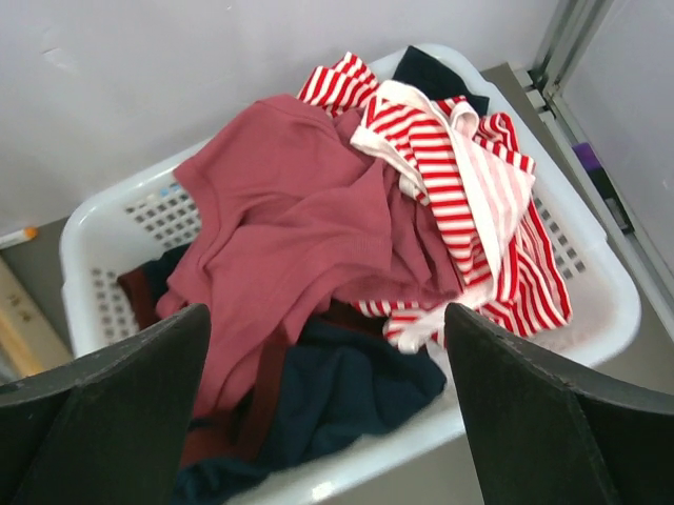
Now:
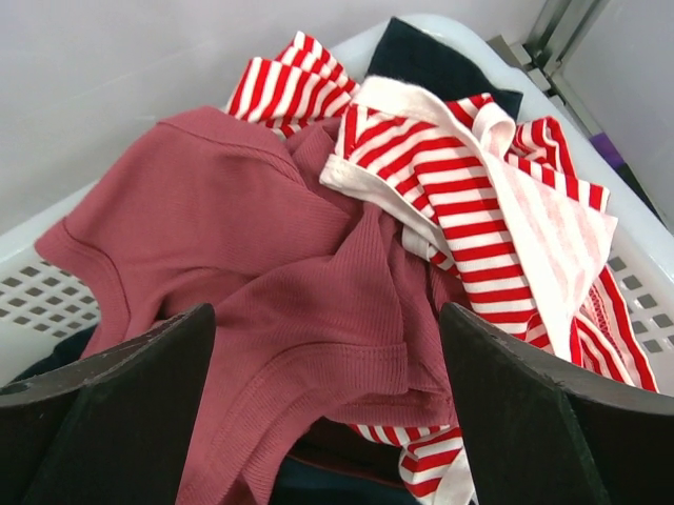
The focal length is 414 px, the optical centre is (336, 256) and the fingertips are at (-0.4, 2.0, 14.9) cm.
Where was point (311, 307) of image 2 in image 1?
[336, 214]
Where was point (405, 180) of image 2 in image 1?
[402, 144]
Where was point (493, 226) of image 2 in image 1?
[453, 174]
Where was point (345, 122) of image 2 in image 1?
[368, 106]
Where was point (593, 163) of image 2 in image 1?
[533, 146]
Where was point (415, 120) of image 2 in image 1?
[411, 107]
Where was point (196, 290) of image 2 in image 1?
[265, 209]
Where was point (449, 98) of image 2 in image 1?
[440, 98]
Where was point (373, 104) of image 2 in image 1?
[385, 96]
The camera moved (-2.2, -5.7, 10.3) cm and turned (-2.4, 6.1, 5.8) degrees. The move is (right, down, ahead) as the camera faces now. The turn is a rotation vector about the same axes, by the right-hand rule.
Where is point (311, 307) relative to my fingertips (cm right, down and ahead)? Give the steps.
Same point in image 1: (336, 214)
Lens distortion: small
Without the rotation = (336, 214) rotated by (2.4, -6.1, -5.8) degrees = (287, 199)
Disparity in y = 199 - 307 = -108 px
Pixels from centre = 199 - 256 = -57 px
Depth = (focal length * move down - pixels from centre * move ahead) / disparity = (414 * (-5.7) - (-57) * 10.3) / (-108) = (-2359.8 - (-587.1)) / (-108) = -1772.7 / (-108) = 16.4 cm
Right of the camera = (x - centre x) * depth / focal length = (311 - 336) * 16.4 / 414 = -1.0 cm
Down from the camera = (y - centre y) * depth / focal length = (307 - 256) * 16.4 / 414 = 2.0 cm
Offset = (right, down, depth) - fingertips = (-1.0, 2.0, 16.4) - (-0.4, 2.0, 14.9) = (-0.6, 0.0, 1.5) cm
Between the fingers? maybe
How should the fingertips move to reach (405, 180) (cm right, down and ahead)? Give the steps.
Same point in image 1: (402, 144)
Lens distortion: small
Without the rotation = (402, 144) rotated by (2.4, -6.1, -5.8) degrees = (345, 122)
Disparity in x = 345 - 405 = -60 px
Pixels from centre = 345 - 336 = 9 px
Depth = (focal length * move right - pixels from centre * move ahead) / disparity = (414 * (-2.2) - 9 * 10.3) / (-60) = (-910.8 - 92.7) / (-60) = -1003.5 / (-60) = 16.7 cm
Right of the camera = (x - centre x) * depth / focal length = (405 - 336) * 16.7 / 414 = 2.8 cm
Down from the camera = (y - centre y) * depth / focal length = (180 - 256) * 16.7 / 414 = -3.1 cm
Offset = (right, down, depth) - fingertips = (2.8, -3.1, 16.7) - (-0.4, 2.0, 14.9) = (3.2, -5.1, 1.8) cm
Between the fingers? no
